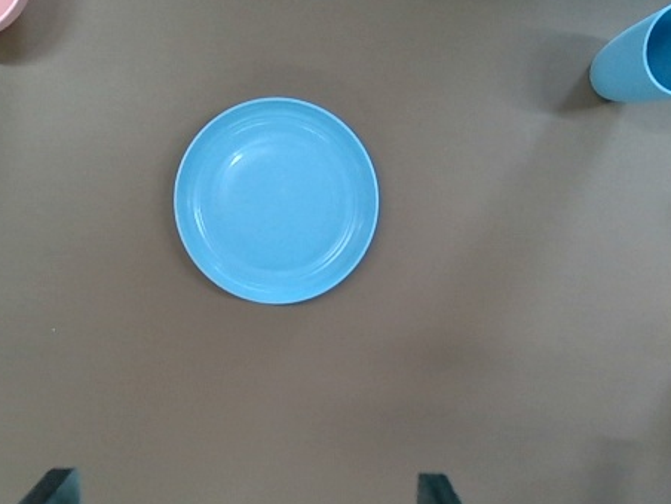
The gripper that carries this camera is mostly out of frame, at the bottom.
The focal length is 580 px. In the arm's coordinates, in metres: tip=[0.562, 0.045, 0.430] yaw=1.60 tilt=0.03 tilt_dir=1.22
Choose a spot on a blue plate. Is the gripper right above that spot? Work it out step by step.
Blue plate: at (276, 179)
Spot straight below the gripper: (264, 283)
Offset right in the image ~ 0.014 m
Offset up in the image ~ 0.105 m
Image right, in the arm's axes = (cos(yaw), sin(yaw)) = (cos(1.60), sin(1.60)) = (-0.029, 1.000)
Image up, in the arm's axes = (-sin(yaw), cos(yaw)) = (-1.000, -0.029)
Move = offset right * image right + offset up * image up = 0.014 * (-0.029, 1.000) + 0.105 * (-1.000, -0.029) = (-0.105, 0.011) m
New position = tip + move = (0.562, 0.045) + (-0.105, 0.011) = (0.457, 0.056) m
Length of the move = sqrt((-0.105)**2 + 0.011**2) = 0.106 m
Lined up (within 0.02 m)? 0.106 >= 0.02, so no
